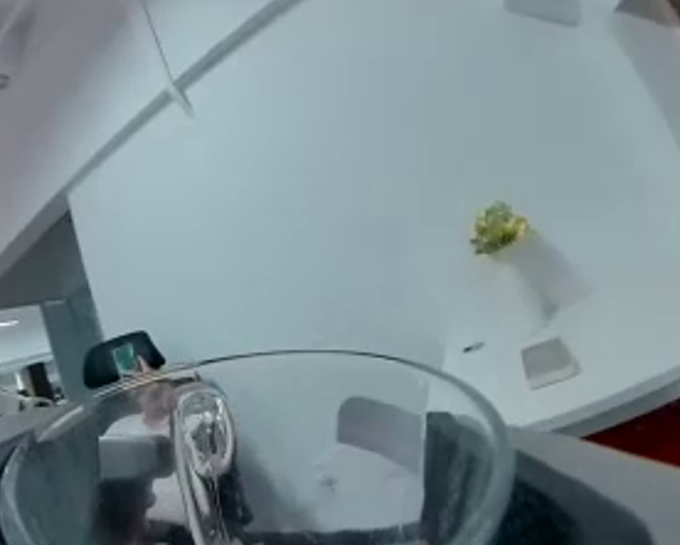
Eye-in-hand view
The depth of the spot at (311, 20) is 117.0 cm.
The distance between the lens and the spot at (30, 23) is 161.5 cm.
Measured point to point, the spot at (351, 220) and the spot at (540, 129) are 64.4 cm apart.
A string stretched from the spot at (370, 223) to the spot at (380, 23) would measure 68.0 cm.
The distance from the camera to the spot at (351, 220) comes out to 122.8 cm.
